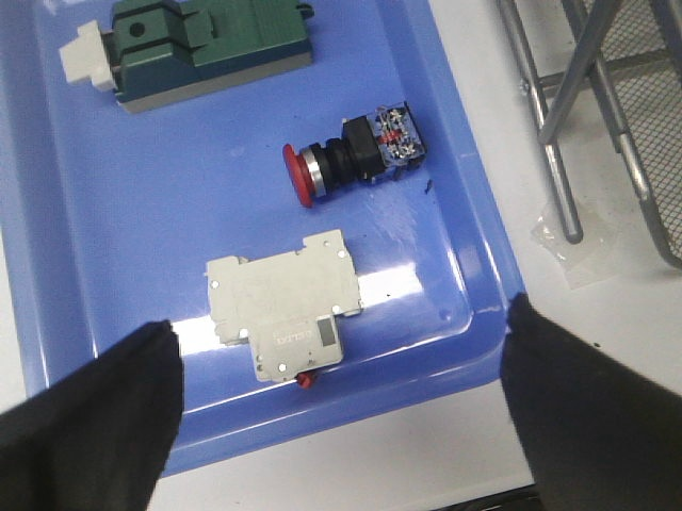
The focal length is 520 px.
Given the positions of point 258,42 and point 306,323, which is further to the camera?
point 258,42

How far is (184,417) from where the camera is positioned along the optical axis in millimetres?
295

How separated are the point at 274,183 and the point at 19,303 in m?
0.153

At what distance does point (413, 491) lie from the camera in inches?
11.24

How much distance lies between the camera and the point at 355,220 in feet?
1.028

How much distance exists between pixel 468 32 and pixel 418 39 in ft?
0.175

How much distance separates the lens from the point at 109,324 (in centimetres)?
30.5

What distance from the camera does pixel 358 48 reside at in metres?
0.335

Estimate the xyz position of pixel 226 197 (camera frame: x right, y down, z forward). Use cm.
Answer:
(-7.0, -2.1, 31.9)

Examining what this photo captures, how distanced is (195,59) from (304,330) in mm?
167

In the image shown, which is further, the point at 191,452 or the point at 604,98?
the point at 191,452

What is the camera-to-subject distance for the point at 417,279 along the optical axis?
305 millimetres

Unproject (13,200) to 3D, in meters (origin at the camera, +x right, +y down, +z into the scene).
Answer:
(-0.185, -0.018, 0.296)

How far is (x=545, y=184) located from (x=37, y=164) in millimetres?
303

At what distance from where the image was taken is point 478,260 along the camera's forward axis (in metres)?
0.286

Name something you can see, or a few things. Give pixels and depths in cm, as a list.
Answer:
- green-topped block (204, 48): 30.4 cm
- white-grey block (282, 303): 27.0 cm
- blue tray (86, 245): 31.5 cm
- button (352, 154): 29.2 cm

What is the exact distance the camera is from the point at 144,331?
0.344 feet

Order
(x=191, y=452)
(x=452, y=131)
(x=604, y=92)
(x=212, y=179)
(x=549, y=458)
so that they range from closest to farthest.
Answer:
(x=549, y=458), (x=604, y=92), (x=191, y=452), (x=452, y=131), (x=212, y=179)
